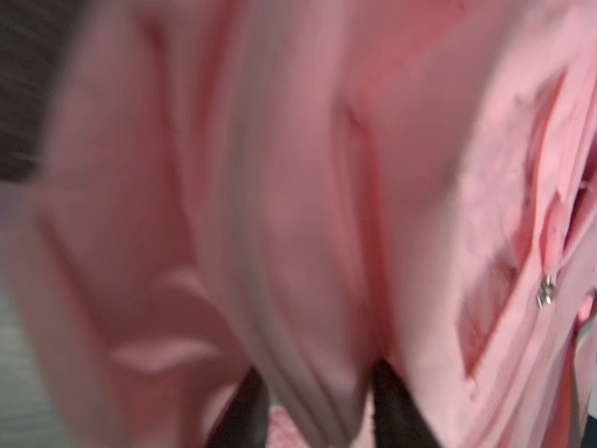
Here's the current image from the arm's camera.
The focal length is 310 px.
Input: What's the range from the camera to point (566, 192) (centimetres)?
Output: 14.0 cm
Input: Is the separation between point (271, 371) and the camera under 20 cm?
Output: yes
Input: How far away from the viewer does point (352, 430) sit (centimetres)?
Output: 8.3 cm
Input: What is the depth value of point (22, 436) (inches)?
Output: 4.6 in
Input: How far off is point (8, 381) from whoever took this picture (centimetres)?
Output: 10.8 cm
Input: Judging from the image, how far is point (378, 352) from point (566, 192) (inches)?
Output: 4.9 in
